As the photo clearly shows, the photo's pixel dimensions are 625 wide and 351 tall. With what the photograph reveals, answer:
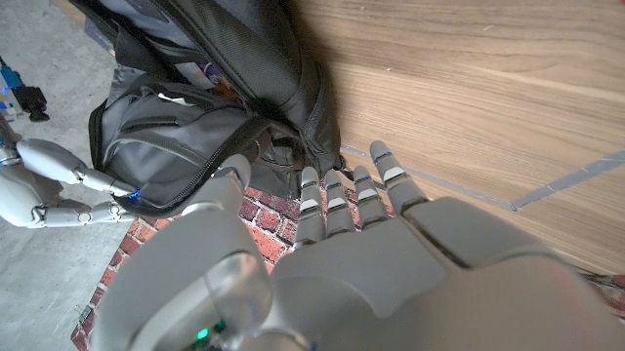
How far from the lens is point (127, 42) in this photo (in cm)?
32.2

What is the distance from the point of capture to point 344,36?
26.2 cm

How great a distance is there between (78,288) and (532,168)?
5.023 ft

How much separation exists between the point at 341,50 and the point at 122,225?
1198 millimetres

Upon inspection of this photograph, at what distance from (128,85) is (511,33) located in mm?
486

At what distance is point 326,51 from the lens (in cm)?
29.4

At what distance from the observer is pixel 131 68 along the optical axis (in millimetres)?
345

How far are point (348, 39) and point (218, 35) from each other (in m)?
0.152

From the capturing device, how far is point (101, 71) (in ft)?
2.543

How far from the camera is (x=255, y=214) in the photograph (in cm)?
79.3

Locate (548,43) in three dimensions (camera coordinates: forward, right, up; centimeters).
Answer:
(17.6, 19.4, 10.3)

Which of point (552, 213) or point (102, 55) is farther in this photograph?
point (102, 55)

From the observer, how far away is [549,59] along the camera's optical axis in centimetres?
18.4

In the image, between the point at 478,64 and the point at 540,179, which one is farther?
the point at 540,179

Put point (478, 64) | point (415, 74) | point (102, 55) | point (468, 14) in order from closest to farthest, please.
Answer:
1. point (468, 14)
2. point (478, 64)
3. point (415, 74)
4. point (102, 55)

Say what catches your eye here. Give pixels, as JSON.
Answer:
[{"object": "backpack", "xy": [195, 107]}]

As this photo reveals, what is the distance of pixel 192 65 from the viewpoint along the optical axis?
340 mm

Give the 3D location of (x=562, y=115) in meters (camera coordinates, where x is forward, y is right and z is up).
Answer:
(0.215, 0.252, 0.060)
